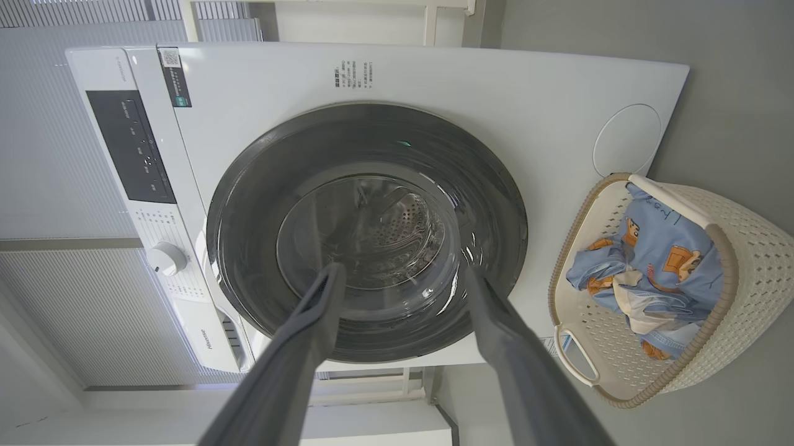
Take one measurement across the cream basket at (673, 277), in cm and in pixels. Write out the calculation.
Actual size ≈ 29.0 cm
Endpoints: (608, 401), (717, 195)
Size in pixels = √((717 − 608)² + (401 − 195)²) = 233 px
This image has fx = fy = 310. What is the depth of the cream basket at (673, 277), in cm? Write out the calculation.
Distance = focal length × actual size / size in pixels = 310 × 29.0 / 233 = 38.6 cm
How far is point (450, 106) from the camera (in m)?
0.386
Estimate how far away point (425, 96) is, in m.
0.378
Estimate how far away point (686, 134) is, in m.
0.416
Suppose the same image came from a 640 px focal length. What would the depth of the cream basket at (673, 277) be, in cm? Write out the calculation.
Distance = focal length × actual size / size in pixels = 640 × 29.0 / 233 = 79.7 cm
